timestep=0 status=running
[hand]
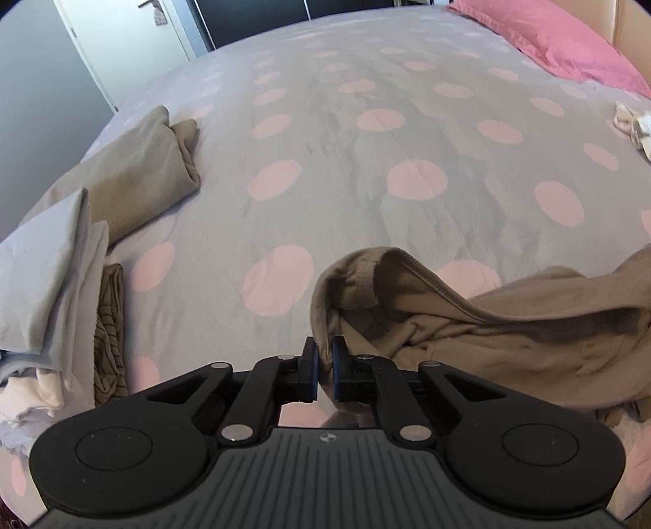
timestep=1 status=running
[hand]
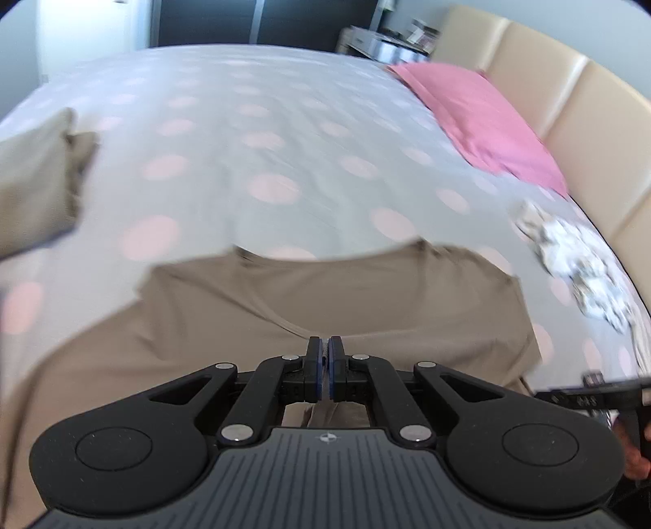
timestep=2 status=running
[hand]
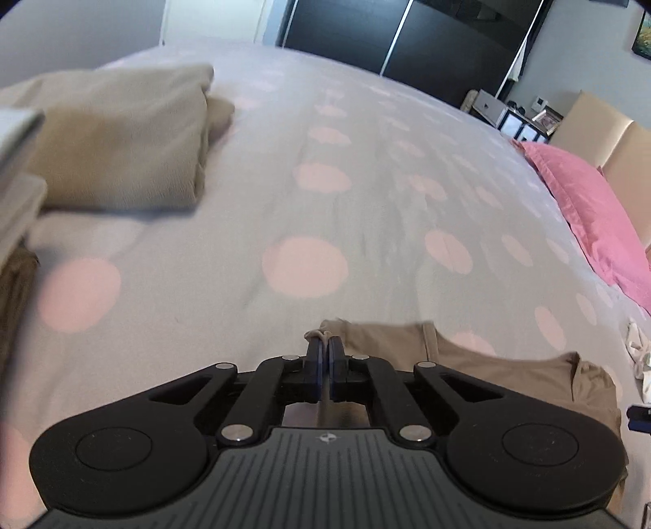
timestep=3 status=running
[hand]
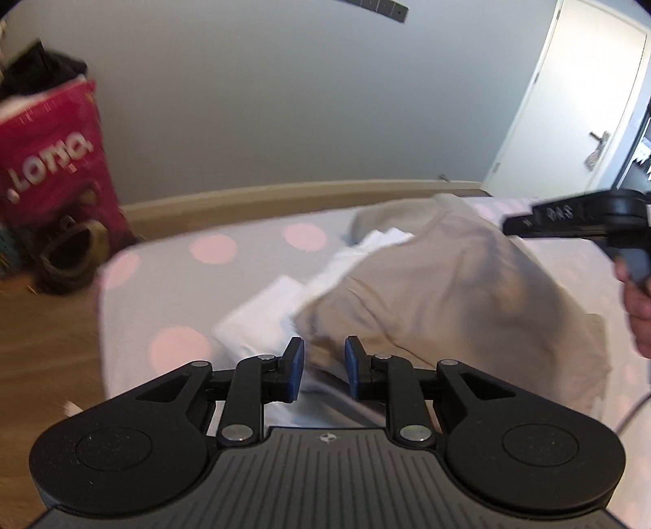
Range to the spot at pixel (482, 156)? 219.7 centimeters
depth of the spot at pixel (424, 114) 163.1 centimeters
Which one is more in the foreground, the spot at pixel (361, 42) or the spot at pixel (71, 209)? the spot at pixel (71, 209)
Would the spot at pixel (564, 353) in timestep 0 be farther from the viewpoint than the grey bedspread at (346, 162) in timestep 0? no
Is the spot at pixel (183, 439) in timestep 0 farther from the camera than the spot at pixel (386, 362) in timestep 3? no
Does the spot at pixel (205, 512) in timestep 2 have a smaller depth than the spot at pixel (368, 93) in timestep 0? yes
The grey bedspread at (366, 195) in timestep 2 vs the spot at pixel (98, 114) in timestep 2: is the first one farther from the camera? yes
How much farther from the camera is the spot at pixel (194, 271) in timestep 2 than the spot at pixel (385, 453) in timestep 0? 16.1 centimeters
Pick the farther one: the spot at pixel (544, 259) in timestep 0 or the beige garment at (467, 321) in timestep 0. the spot at pixel (544, 259) in timestep 0
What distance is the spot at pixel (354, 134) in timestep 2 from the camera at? 49.9 centimeters
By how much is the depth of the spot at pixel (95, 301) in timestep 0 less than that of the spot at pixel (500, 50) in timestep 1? 68.5 centimeters
